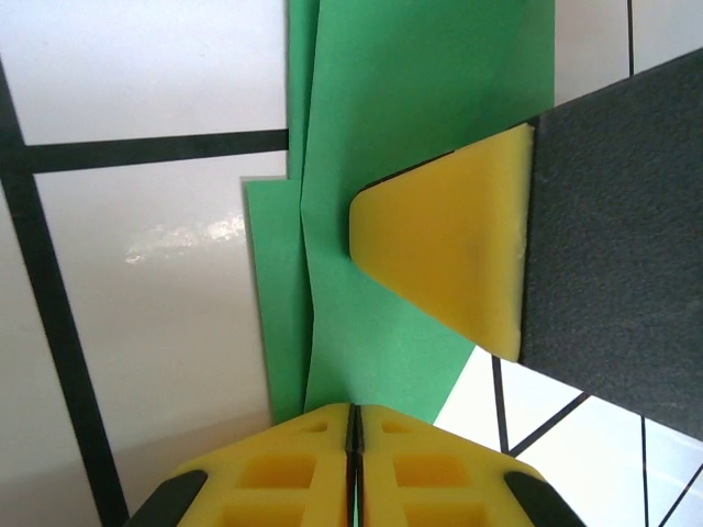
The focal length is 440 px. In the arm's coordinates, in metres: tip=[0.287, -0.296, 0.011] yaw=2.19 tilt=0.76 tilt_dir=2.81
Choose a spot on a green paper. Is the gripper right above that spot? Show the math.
Green paper: pixel (275, 200)
Going straight down, the gripper lands at: (346, 419)
Offset right in the picture ≈ -0.018 m
Offset up in the picture ≈ 0.047 m
Picture right, in the arm's axes = (cos(yaw), sin(yaw)) = (cos(2.19), sin(2.19)) = (-0.580, 0.814)
Picture up, in the arm's axes = (-sin(yaw), cos(yaw)) = (-0.814, -0.580)
Move = offset right · picture right + offset up · picture up = -0.018 · (-0.580, 0.814) + 0.047 · (-0.814, -0.580) = (-0.028, -0.042) m
Target = tip + move = (0.287, -0.296) + (-0.028, -0.042) = (0.259, -0.338) m
Distance to move = √((-0.028)² + (-0.042)²) = 0.050 m
Lined up (within 0.02 m)? 0.050 ≥ 0.02, so no
